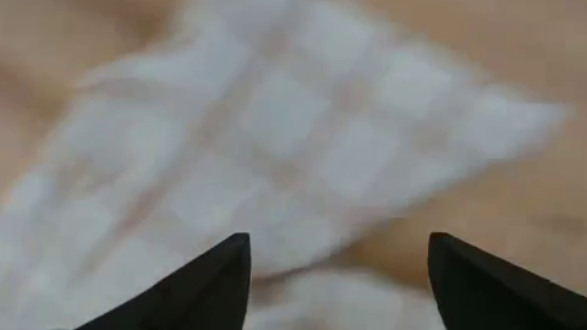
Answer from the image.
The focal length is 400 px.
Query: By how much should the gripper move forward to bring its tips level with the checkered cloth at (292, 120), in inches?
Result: About 6.2 inches, forward only.
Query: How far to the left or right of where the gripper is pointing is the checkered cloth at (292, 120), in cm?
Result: Probably 2.2 centimeters left.
